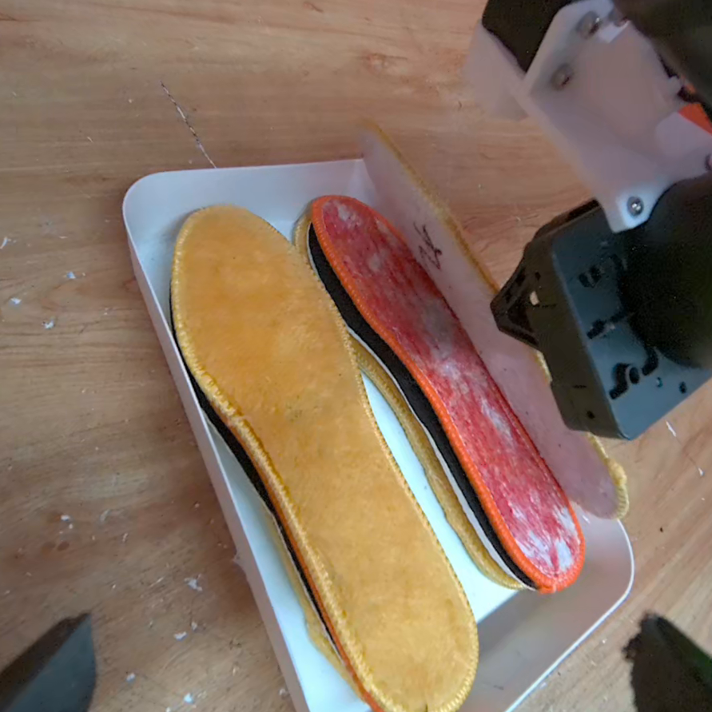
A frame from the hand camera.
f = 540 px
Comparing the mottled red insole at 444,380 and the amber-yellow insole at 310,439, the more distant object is the mottled red insole.
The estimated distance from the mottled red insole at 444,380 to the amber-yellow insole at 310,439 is 0.09m.
